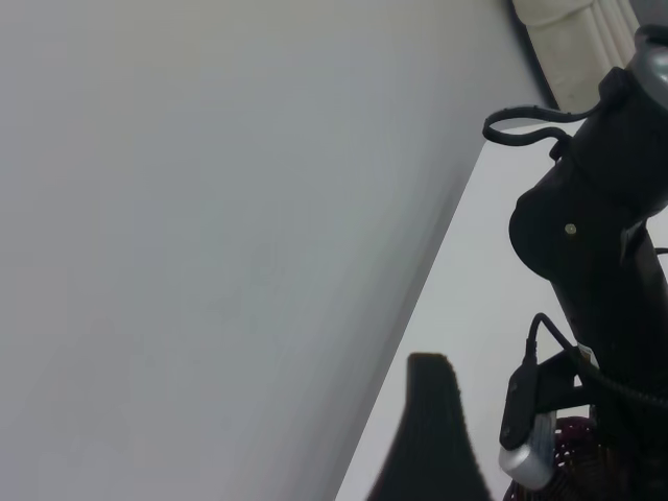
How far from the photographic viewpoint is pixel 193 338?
701mm

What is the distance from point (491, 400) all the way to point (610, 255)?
37.8cm

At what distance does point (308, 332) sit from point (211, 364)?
0.476ft

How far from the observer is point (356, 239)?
868 millimetres

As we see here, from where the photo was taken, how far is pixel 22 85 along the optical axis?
0.566 metres

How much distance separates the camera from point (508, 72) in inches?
43.18

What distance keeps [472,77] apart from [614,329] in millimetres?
766

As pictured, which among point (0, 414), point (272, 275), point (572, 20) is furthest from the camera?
point (572, 20)

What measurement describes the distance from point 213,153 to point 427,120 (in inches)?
15.21

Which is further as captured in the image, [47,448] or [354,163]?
[354,163]

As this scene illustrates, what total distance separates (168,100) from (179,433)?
0.354 metres

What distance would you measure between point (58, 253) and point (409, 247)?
1.631 feet

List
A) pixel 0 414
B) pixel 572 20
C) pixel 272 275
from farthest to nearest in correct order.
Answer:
pixel 572 20
pixel 272 275
pixel 0 414

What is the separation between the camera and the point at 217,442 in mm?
729

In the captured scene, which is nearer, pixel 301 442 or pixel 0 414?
pixel 0 414

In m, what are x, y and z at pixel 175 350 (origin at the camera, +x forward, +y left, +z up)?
(0.686, 0.176, -0.099)

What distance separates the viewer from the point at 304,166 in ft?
2.615

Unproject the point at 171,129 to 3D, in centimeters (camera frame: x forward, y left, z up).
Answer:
(66.7, 17.5, 13.3)

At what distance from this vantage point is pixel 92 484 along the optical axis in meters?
0.631

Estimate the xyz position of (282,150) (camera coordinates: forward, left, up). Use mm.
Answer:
(772, 70, 130)

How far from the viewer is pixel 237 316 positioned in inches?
29.13

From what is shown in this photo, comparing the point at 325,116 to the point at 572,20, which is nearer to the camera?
the point at 325,116

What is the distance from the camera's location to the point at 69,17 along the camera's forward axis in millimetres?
589
